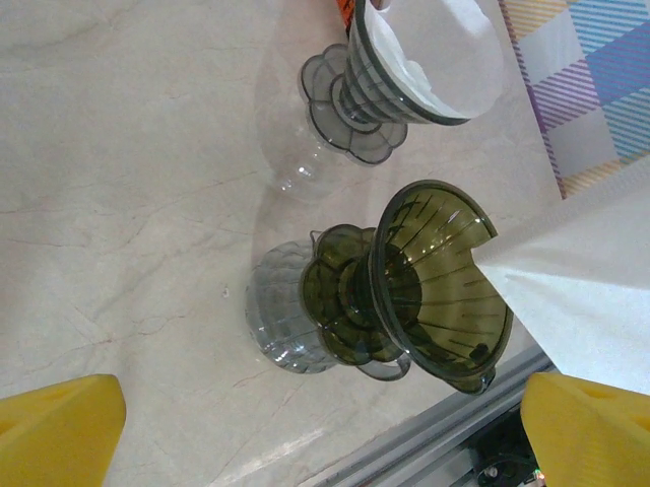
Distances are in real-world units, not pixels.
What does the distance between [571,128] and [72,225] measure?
2.435 ft

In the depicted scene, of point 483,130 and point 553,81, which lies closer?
point 483,130

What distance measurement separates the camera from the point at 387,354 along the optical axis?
0.258 m

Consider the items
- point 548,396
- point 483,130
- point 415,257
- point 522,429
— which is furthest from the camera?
point 483,130

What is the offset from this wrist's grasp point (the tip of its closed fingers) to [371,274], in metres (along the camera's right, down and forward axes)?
(0.024, -0.021, 0.096)

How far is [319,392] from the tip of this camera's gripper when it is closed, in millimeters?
266

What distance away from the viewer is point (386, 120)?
0.836 ft

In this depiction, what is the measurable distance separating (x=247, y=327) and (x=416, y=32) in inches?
9.36

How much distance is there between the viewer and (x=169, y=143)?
32.0cm

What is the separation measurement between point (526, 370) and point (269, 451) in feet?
1.179

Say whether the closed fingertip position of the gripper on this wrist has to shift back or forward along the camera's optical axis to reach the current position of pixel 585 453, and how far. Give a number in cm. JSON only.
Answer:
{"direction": "back", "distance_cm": 2.0}

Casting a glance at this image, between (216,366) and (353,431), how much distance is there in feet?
0.460

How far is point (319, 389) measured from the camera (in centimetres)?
34.3

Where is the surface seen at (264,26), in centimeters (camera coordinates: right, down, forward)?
(-5.5, -21.9, 39.7)

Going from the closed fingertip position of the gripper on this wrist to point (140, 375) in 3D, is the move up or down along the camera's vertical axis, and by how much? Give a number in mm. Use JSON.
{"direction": "down", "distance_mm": 55}

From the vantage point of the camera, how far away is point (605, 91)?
62.5 cm

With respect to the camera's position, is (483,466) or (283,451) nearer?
(283,451)

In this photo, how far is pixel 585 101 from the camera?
649 mm

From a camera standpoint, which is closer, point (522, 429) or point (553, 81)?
point (522, 429)

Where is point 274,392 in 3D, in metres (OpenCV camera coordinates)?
(-0.036, 0.119, 0.322)

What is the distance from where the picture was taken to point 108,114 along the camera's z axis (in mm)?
299

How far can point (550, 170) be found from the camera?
64.8 cm

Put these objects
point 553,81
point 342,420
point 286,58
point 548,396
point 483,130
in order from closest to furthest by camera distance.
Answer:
point 548,396
point 342,420
point 286,58
point 483,130
point 553,81

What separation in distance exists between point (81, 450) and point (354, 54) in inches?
8.78

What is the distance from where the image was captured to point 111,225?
284 mm

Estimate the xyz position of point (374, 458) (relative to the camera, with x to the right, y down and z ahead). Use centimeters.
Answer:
(5.0, 19.2, 35.7)
